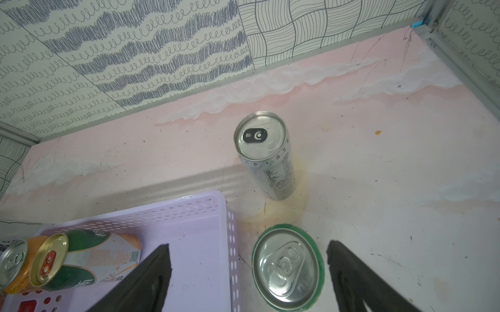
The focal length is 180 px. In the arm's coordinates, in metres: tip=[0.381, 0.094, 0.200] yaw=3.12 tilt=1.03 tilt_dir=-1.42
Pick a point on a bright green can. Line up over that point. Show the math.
Bright green can: at (288, 265)
Going straight down, the gripper lands at: (270, 258)
Gap right in the image ≈ 0.015 m
Gap up in the image ≈ -0.006 m
Image right, in the arm's axes = (cos(yaw), sin(yaw)) = (cos(3.12), sin(3.12)) = (-1.000, 0.022)
Image up, in the arm's axes = (-sin(yaw), cos(yaw)) = (-0.022, -1.000)
Move = gap right · image right + gap up · image up = 0.015 · (-1.000, 0.022) + (-0.006) · (-0.022, -1.000) = (-0.015, 0.006) m
Target = tip + move = (0.381, 0.094) + (-0.015, 0.006) = (0.366, 0.100) m
Length of the move = √((-0.015)² + 0.006²) = 0.016 m
Lined up before the move (within 0.02 m)? 0.016 < 0.02, so yes
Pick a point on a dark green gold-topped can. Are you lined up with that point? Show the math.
Dark green gold-topped can: at (70, 259)
Going straight down, the gripper lands at: (270, 258)
Gap right in the image ≈ -0.245 m
Gap up in the image ≈ -0.001 m
Image right, in the arm's axes = (cos(yaw), sin(yaw)) = (cos(3.12), sin(3.12)) = (-1.000, 0.022)
Image up, in the arm's axes = (-sin(yaw), cos(yaw)) = (-0.022, -1.000)
Move = gap right · image right + gap up · image up = -0.245 · (-1.000, 0.022) + (-0.001) · (-0.022, -1.000) = (0.245, -0.004) m
Target = tip + move = (0.381, 0.094) + (0.245, -0.004) = (0.626, 0.090) m
Length of the move = √(0.245² + (-0.004)²) = 0.245 m
Lined up (within 0.02 m)? 0.245 ≥ 0.02, so no
